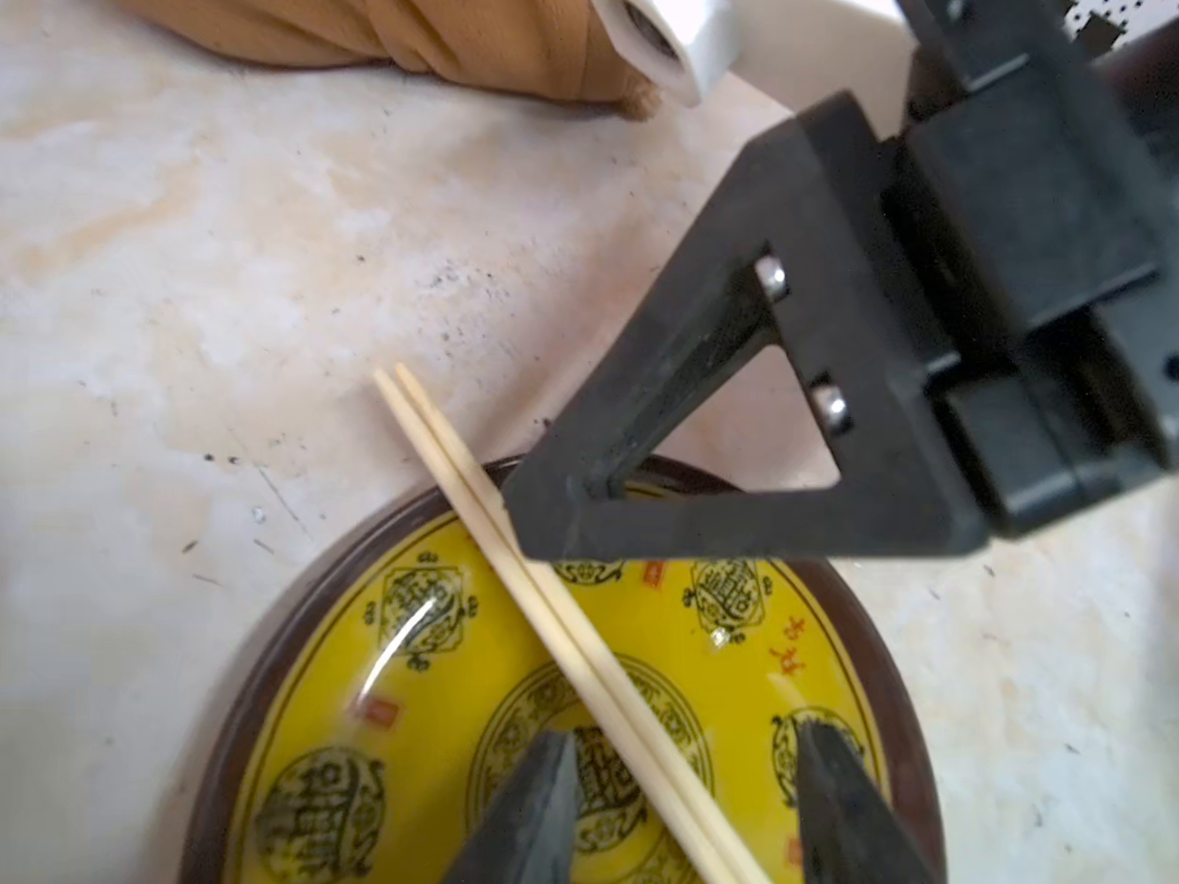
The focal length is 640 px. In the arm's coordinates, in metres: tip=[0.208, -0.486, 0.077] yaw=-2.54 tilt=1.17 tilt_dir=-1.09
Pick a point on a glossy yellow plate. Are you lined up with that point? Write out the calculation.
Glossy yellow plate: pixel (437, 705)
Where the gripper would land if lowered vertically: (607, 825)
Error right in the image: about -0.039 m
Error up in the image: about 0.021 m
Image right, in the arm's axes = (cos(yaw), sin(yaw)) = (cos(-2.54), sin(-2.54)) = (-0.824, -0.566)
Image up, in the arm's axes = (-sin(yaw), cos(yaw)) = (0.566, -0.824)
Move = error right * image right + error up * image up = -0.039 * (-0.824, -0.566) + 0.021 * (0.566, -0.824) = (0.044, 0.005) m
New position = tip + move = (0.208, -0.486) + (0.044, 0.005) = (0.252, -0.481) m
Length of the move = sqrt(0.044^2 + 0.005^2) = 0.044 m
Lined up (within 0.02 m)? 0.044 >= 0.02, so no
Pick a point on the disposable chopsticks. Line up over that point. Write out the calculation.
Disposable chopsticks: pixel (606, 698)
Where the gripper would land if lowered vertically: (607, 825)
Error right in the image: about -0.004 m
Error up in the image: about 0.020 m
Image right, in the arm's axes = (cos(yaw), sin(yaw)) = (cos(-2.54), sin(-2.54)) = (-0.824, -0.566)
Image up, in the arm's axes = (-sin(yaw), cos(yaw)) = (0.566, -0.824)
Move = error right * image right + error up * image up = -0.004 * (-0.824, -0.566) + 0.020 * (0.566, -0.824) = (0.015, -0.014) m
New position = tip + move = (0.208, -0.486) + (0.015, -0.014) = (0.223, -0.500) m
Length of the move = sqrt(0.015^2 + (-0.014)^2) = 0.021 m
Lined up before the move (within 0.02 m)? 0.021 >= 0.02, so no
